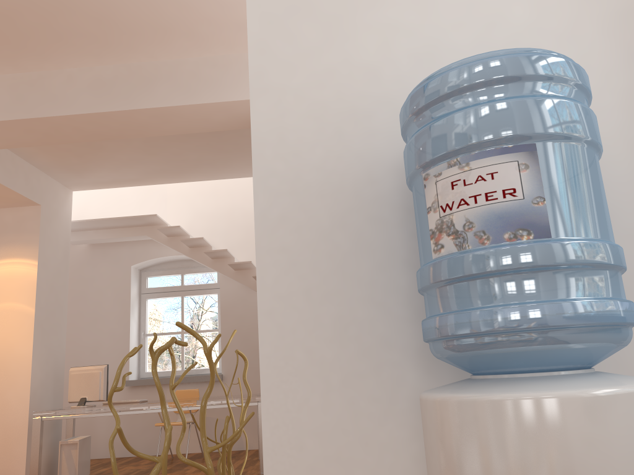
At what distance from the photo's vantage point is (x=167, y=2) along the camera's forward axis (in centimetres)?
365

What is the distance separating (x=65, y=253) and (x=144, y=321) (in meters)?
1.85

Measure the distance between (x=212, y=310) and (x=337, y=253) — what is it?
8.87 m

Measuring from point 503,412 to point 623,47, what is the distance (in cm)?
110

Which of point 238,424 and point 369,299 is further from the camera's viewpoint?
point 238,424

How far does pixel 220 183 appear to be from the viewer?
824 cm

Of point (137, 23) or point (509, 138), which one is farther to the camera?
point (137, 23)

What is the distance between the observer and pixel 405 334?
1.30 meters

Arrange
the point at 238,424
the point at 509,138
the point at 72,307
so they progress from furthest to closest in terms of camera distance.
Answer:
the point at 72,307
the point at 238,424
the point at 509,138

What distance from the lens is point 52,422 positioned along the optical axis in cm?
615

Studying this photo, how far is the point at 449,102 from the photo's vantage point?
100 centimetres

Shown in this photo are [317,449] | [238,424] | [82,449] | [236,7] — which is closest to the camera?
[317,449]

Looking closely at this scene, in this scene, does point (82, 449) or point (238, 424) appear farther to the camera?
point (238, 424)

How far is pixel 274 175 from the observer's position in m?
1.41

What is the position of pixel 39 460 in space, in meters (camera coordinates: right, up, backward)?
(-2.64, -2.12, -5.23)

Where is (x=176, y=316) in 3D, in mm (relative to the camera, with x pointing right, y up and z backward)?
(-2548, -1428, -9931)

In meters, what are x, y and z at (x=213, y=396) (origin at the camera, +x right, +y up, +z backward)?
(-1.19, -1.84, -6.32)

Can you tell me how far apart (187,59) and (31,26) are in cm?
108

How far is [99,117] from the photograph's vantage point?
4296mm

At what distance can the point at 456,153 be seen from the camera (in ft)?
3.21

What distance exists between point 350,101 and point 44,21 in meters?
3.22

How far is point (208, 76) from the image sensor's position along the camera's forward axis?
4239 mm

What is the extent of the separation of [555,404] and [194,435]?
7.31 metres
